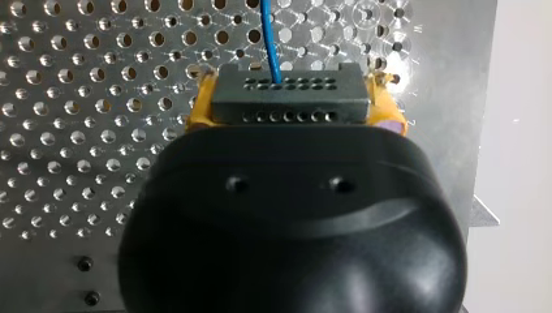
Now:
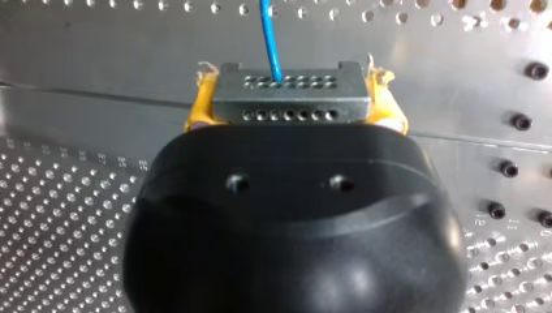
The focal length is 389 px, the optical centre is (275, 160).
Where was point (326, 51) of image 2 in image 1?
out of view
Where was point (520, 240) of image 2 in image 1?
out of view
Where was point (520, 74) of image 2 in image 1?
[76, 265]
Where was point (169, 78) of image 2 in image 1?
out of view
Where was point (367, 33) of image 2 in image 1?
out of view
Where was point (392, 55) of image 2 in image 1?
out of view
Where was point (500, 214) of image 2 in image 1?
out of view
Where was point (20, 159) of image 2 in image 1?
out of view
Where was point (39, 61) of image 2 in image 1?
out of view
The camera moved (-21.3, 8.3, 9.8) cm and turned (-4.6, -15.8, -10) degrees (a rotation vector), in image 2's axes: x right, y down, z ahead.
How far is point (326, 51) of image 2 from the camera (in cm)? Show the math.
Same point in image 1: out of view, so can't triangulate
Estimated depth ≈ 25.3 cm
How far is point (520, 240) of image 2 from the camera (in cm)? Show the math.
Same point in image 1: out of view, so can't triangulate
Estimated depth ≈ 26.1 cm
